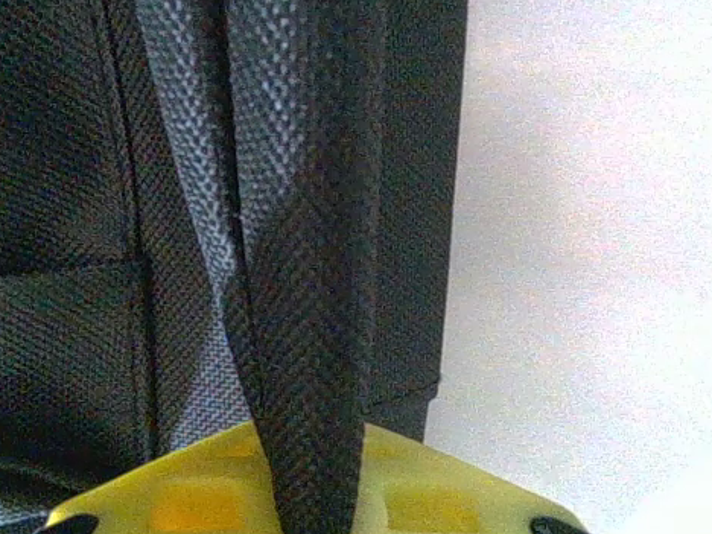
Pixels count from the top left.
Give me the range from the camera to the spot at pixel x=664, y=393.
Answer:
about 13.0 centimeters
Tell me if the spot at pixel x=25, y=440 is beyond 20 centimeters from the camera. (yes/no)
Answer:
no
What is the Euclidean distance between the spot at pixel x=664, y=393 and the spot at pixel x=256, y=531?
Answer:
about 10.1 centimeters
